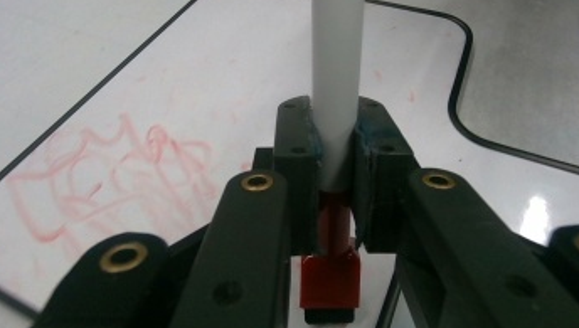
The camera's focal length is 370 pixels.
depth to the spot at (504, 96) = 0.159 metres.
depth to the spot at (504, 9) = 0.198 metres.
depth to the spot at (226, 327) = 0.042 metres.
